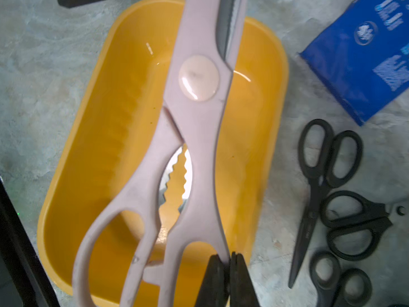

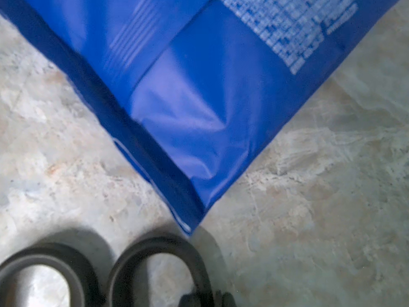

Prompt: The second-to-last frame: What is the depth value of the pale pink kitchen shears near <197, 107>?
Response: Maybe 8.2 cm.

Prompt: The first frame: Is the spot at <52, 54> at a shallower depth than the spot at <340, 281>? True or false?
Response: False.

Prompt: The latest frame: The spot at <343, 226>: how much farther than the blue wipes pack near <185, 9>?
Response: 2.8 cm more distance.

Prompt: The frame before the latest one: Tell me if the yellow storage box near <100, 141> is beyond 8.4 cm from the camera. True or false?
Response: True.

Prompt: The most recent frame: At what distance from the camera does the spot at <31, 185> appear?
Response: The camera is 9.0 cm from the spot at <31, 185>.

